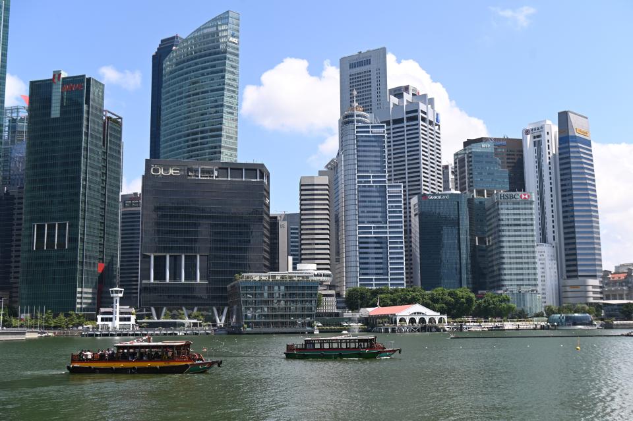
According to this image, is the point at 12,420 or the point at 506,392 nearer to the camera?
the point at 12,420

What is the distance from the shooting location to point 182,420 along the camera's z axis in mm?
63625

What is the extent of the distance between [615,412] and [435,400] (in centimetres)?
1879

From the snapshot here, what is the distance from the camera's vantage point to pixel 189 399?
2968 inches

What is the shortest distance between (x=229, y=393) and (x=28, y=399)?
23.3m

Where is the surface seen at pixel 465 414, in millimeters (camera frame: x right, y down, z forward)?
(15280, 20938, 66562)

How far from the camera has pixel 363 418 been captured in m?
64.3

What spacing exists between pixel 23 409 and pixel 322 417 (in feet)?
106

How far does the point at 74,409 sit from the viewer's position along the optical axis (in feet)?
229

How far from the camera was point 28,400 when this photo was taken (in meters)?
75.5

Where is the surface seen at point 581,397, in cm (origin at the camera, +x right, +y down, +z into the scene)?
(3145, 2219, 7675)

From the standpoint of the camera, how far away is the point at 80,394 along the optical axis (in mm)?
79500

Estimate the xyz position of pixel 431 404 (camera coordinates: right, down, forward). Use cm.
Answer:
(1273, 2153, 7169)

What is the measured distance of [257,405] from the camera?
71.9 m

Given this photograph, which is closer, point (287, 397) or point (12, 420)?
point (12, 420)

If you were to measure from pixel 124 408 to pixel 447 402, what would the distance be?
35.7 metres

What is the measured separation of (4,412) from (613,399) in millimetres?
67539

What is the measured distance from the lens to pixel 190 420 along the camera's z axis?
209 feet

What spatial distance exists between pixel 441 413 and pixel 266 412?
1812cm

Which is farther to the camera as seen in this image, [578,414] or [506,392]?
[506,392]

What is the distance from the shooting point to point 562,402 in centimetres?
7288
